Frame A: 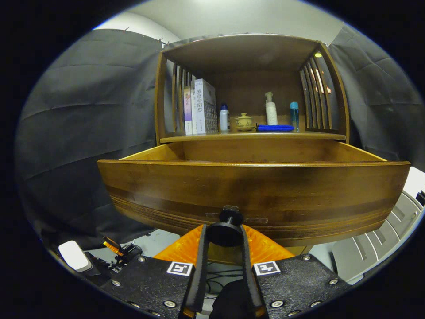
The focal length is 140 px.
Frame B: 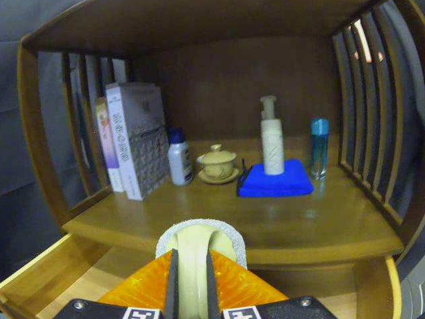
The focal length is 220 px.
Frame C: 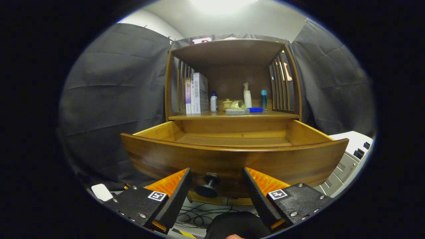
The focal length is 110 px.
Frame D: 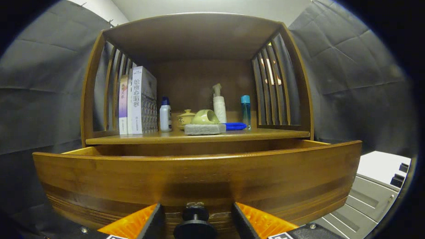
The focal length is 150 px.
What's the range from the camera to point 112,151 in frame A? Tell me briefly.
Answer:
0.772 metres.
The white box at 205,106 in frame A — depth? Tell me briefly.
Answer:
0.502 metres.
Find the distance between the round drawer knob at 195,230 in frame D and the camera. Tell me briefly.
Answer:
It's 0.089 metres away.
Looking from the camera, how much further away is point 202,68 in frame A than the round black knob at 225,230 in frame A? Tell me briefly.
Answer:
Point 202,68 in frame A is 0.431 metres farther back.
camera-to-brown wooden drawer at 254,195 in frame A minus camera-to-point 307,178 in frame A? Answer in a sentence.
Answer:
The brown wooden drawer at 254,195 in frame A is farther by 0.022 metres.
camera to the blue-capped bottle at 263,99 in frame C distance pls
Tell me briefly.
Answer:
Depth: 0.575 metres.
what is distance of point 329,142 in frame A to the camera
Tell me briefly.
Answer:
About 0.312 metres.
